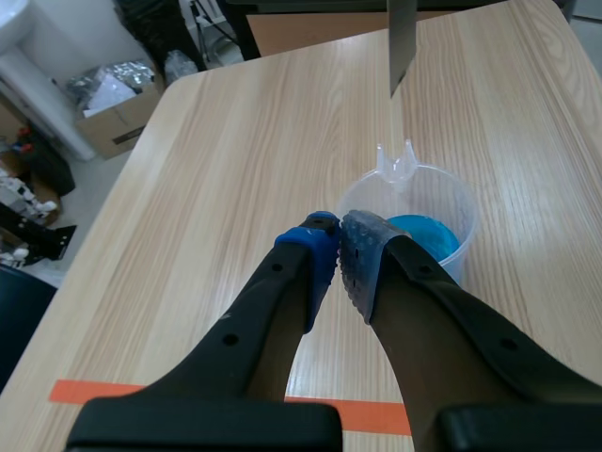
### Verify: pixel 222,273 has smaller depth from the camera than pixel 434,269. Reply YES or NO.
NO.

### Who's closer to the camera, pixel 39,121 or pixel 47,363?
Pixel 47,363.

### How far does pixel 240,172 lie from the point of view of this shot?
Roughly 45.9 cm.

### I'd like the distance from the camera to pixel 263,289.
Roughly 7.7 cm.

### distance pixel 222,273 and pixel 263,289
Roughly 30.7 cm.

